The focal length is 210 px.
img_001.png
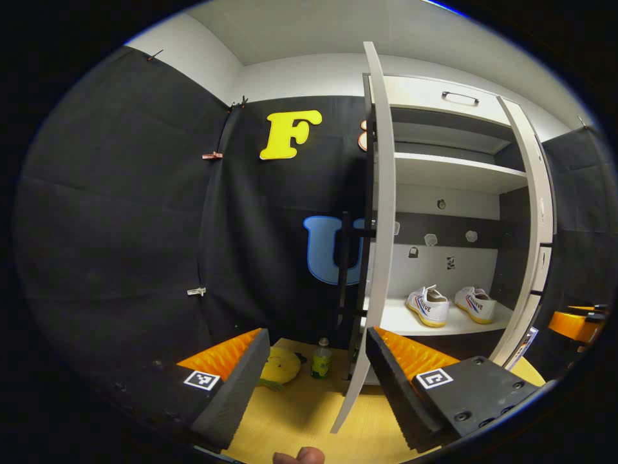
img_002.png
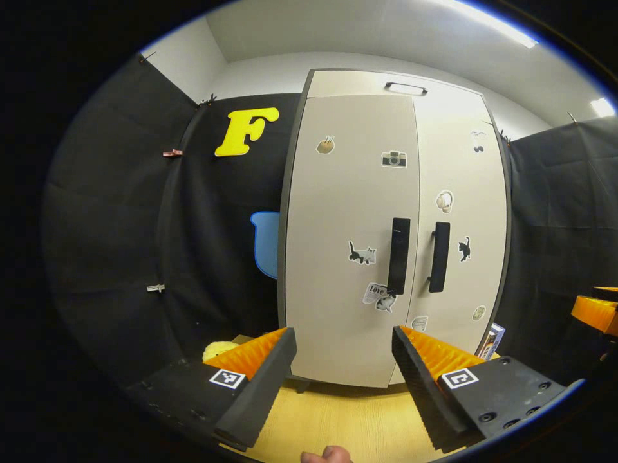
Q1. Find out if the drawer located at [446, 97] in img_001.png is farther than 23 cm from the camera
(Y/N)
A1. Y.

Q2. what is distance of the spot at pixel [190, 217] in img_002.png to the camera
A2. Approximately 83.2 cm.

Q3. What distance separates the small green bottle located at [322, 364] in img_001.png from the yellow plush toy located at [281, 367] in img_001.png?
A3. Approximately 13.6 cm.

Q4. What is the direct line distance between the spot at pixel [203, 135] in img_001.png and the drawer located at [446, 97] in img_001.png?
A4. Approximately 101.4 cm.

